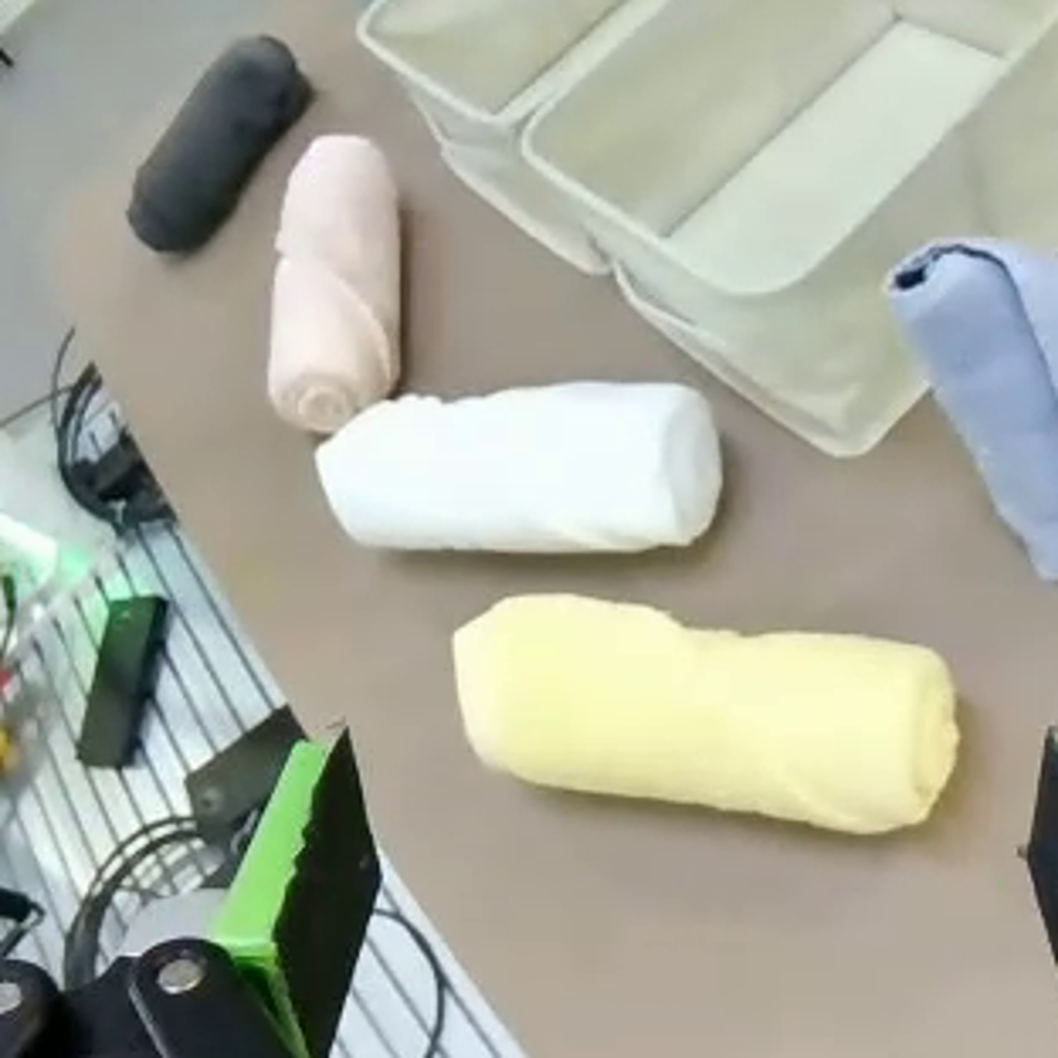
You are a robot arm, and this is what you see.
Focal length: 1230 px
Operator: Is it false that the yellow roll sits right of the photo's centre?
Robot: No.
Operator: With pixel columns counted from the left edge, is the yellow roll's column minus the centre column negative or positive?
Robot: Positive.
